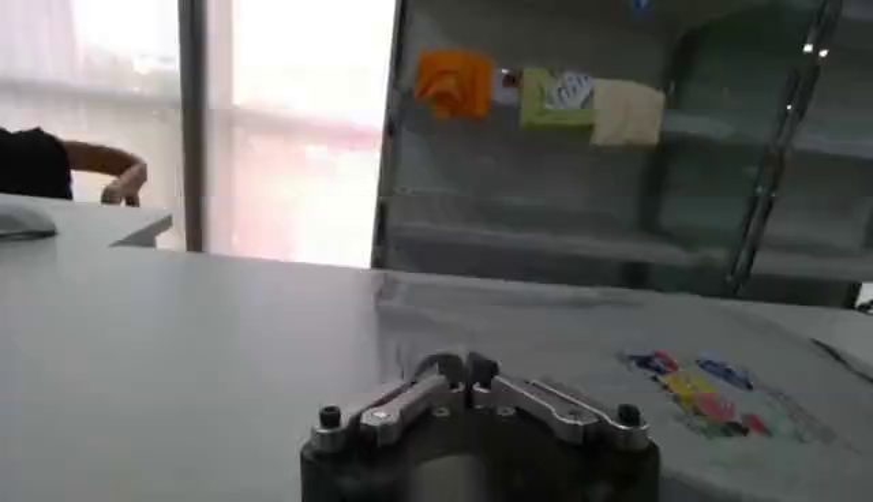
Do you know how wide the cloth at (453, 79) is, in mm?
~181 mm.

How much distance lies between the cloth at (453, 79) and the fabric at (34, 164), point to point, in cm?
~131.3 cm.

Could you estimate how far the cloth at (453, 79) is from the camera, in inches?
~41.7 in.

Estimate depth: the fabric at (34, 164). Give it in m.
~1.366 m.

